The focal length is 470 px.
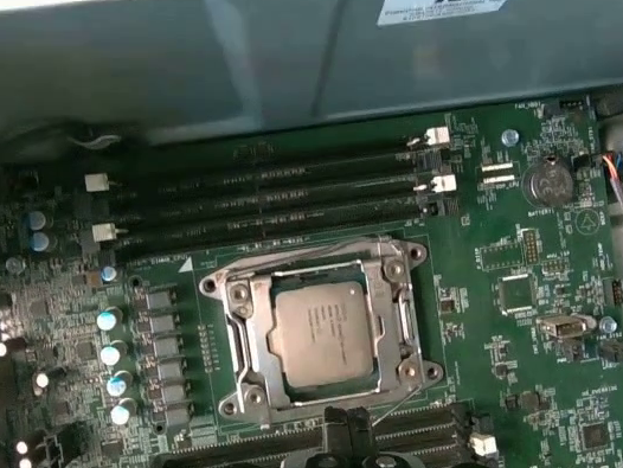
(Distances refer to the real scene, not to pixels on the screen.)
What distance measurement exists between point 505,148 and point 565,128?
31 millimetres

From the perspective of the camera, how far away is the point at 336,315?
0.204 meters

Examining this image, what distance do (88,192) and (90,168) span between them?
0.43 inches

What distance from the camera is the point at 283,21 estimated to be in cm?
10.6

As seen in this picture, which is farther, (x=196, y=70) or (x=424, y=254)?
(x=424, y=254)

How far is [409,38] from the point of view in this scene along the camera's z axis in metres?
0.126

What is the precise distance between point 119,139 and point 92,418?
0.123 metres

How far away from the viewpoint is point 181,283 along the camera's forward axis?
0.686ft

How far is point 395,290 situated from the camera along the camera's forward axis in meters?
0.210

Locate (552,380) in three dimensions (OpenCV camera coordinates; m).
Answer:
(0.115, 0.070, 0.219)

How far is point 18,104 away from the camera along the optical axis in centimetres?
14.2

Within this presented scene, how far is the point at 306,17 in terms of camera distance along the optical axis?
105 mm

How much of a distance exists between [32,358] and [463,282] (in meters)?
0.196

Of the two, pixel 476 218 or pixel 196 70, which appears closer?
pixel 196 70

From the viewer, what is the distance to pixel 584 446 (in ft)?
0.723

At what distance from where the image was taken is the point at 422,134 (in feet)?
0.699

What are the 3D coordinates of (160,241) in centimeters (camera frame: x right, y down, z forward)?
(-6.6, 0.3, 20.7)

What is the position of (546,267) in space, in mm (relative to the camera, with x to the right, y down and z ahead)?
(111, 16, 218)

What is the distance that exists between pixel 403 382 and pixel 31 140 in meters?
0.177

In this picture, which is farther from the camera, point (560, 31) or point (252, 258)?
point (252, 258)

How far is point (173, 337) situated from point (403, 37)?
150mm
